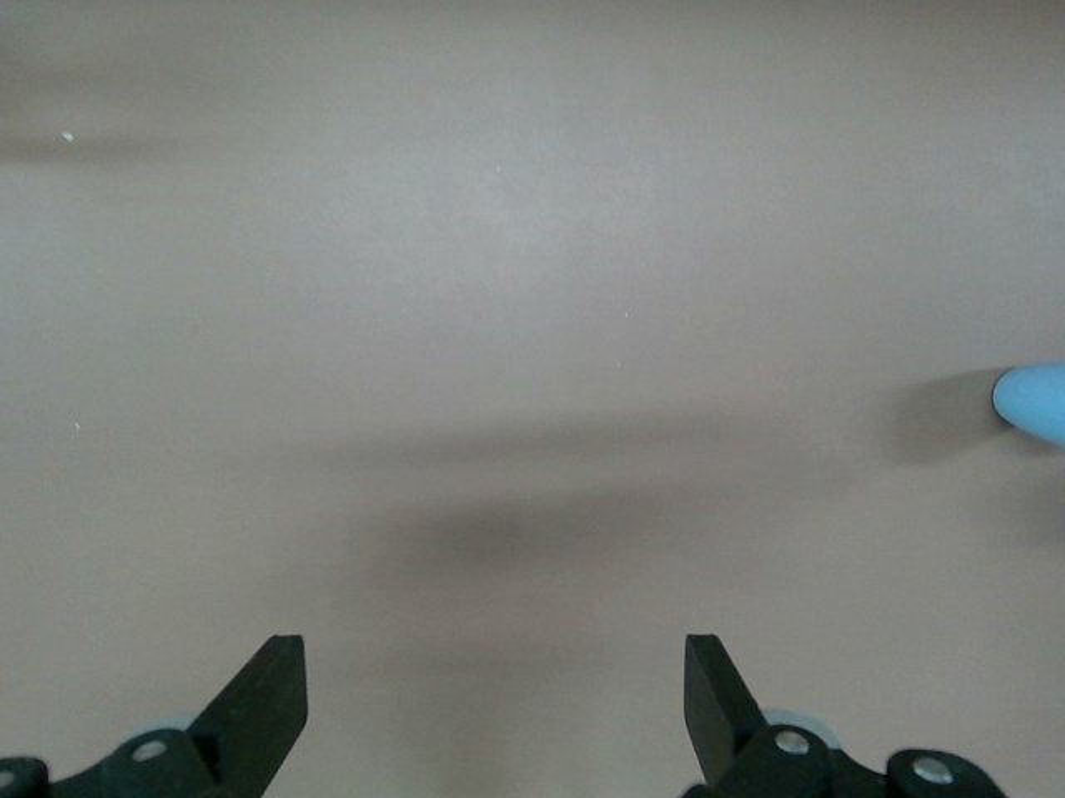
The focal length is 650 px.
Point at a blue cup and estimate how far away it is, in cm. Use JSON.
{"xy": [1034, 399], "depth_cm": 54.7}
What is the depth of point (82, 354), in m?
0.56
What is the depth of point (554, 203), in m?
0.56
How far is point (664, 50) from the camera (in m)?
0.54
